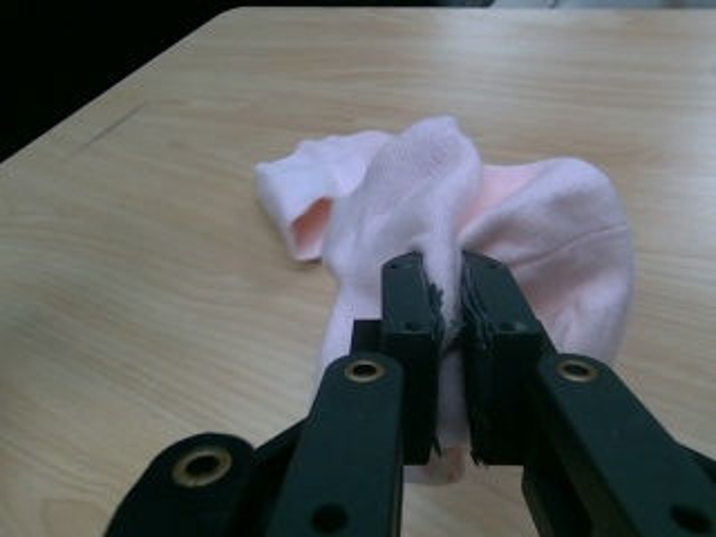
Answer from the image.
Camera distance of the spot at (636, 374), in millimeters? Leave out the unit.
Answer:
181
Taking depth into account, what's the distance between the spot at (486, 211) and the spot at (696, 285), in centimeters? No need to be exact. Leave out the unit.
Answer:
15
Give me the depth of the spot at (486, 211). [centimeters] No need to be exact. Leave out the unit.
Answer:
10
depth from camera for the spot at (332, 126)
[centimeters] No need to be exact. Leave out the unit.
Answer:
36
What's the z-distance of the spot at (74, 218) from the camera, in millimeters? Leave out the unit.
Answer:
367
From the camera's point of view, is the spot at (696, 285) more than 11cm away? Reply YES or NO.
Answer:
YES
